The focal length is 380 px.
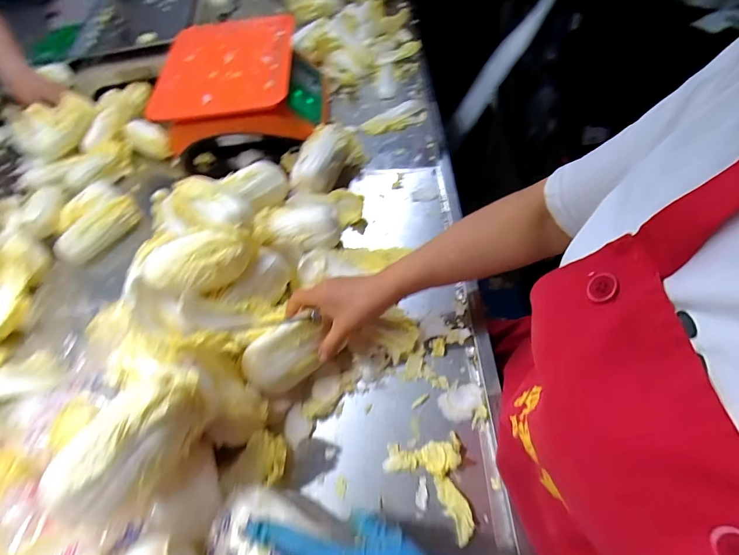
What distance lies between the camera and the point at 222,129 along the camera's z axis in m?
0.644

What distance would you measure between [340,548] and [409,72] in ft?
2.591

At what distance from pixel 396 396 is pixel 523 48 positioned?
0.699 meters

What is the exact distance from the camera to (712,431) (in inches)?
6.63

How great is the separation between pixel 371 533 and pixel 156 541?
17.1 centimetres

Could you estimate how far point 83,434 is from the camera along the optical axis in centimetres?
29.2

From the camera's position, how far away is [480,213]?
411 mm

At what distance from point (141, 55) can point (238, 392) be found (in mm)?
716

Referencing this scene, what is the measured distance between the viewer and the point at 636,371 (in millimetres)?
204

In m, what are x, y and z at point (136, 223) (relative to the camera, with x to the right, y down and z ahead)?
(-0.388, -0.089, 0.628)

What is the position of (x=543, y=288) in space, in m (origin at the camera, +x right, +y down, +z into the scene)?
(0.128, 0.008, 0.278)

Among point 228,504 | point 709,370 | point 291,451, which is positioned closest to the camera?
point 709,370

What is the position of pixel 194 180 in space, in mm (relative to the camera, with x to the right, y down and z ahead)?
(-242, -134, 524)

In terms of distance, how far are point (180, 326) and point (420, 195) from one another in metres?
0.402

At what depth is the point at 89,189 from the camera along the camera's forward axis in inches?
23.81

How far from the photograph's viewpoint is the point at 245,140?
0.679 m

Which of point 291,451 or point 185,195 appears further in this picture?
point 185,195

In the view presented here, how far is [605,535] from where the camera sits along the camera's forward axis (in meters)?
0.219

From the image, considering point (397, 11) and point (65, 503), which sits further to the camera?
point (397, 11)

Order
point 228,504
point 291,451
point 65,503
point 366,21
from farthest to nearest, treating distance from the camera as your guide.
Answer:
point 366,21 > point 291,451 > point 228,504 > point 65,503

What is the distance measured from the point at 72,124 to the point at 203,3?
44.1cm

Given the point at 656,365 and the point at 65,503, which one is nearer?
the point at 656,365

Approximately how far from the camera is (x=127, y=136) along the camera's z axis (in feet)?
2.367
